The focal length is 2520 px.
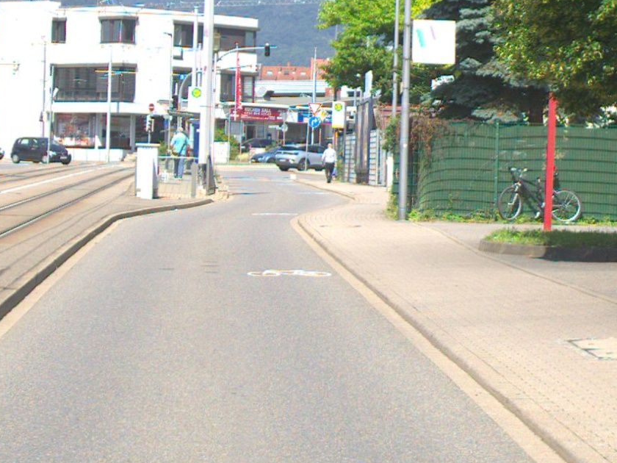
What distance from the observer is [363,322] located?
70.7ft

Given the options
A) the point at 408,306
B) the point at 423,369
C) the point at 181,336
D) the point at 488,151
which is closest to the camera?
the point at 423,369

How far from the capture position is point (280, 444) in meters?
12.9

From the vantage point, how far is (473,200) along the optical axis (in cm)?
4723

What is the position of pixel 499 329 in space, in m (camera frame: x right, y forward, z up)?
(1.53, 20.23, -0.78)

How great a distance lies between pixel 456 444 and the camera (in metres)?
13.1

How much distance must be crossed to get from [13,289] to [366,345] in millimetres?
5303

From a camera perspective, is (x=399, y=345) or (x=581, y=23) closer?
(x=399, y=345)

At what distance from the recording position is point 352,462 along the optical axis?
12.3 meters

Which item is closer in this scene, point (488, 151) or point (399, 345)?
point (399, 345)

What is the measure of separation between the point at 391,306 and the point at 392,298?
3.42 feet

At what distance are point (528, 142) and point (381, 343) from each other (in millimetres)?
28233

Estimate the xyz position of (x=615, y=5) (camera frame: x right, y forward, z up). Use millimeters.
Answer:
(3610, 29596, 2631)

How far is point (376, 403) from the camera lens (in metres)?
15.0

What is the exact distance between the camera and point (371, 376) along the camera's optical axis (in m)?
16.7

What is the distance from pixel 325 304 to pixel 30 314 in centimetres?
318

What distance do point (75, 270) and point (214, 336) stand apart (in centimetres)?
983

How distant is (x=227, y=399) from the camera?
1506 cm

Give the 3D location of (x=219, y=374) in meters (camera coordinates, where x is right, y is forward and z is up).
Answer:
(-0.59, 16.68, -0.94)

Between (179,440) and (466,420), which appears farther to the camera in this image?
(466,420)

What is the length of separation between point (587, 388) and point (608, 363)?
1.52 metres

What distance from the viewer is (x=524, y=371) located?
54.5 ft

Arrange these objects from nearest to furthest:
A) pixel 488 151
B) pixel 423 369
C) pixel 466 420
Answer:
pixel 466 420, pixel 423 369, pixel 488 151
